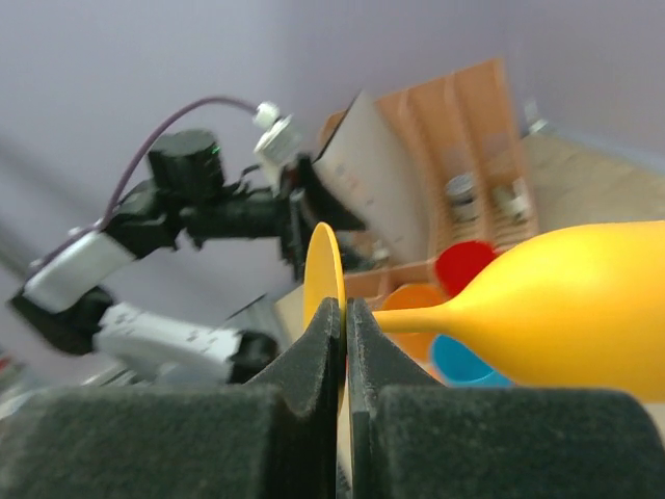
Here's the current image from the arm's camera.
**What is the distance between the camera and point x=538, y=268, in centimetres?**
17.1cm

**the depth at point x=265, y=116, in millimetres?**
442mm

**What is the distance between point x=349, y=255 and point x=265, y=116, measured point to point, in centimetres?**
16.3cm

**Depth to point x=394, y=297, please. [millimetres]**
608mm

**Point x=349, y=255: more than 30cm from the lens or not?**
yes

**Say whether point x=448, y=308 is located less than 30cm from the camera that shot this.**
yes

